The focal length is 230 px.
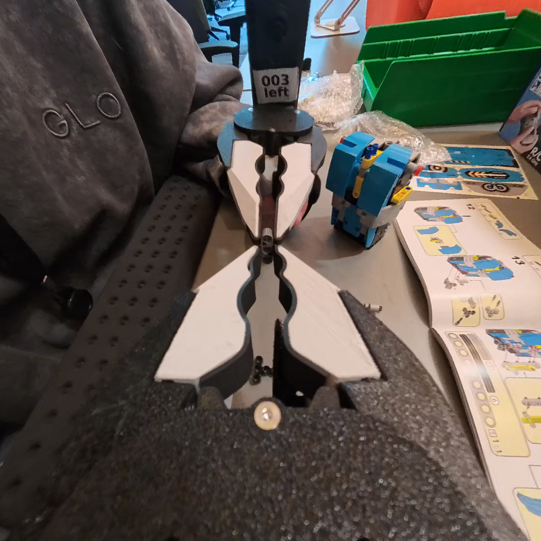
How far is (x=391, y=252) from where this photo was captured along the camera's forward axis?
0.897ft

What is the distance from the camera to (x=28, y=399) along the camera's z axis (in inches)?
8.48

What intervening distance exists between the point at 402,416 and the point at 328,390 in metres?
0.018

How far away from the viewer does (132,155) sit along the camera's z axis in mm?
273

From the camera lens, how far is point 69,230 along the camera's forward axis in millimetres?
228

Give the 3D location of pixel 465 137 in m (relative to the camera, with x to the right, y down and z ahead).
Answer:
(0.334, -0.227, 0.389)

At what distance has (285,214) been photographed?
14.7 cm

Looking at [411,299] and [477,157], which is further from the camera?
[477,157]

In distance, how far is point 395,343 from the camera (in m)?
0.073

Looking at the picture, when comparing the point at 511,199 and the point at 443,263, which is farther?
the point at 511,199

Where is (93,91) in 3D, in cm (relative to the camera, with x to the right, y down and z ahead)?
(-17.2, -17.4, 22.1)

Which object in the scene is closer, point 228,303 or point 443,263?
point 228,303

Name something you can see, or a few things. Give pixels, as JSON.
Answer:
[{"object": "table", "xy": [336, 281]}]

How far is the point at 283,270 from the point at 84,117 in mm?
268

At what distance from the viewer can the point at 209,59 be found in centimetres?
86.1

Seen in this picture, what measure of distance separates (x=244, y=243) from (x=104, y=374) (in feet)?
0.655

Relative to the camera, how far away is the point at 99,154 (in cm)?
24.3

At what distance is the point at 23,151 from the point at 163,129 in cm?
16.2
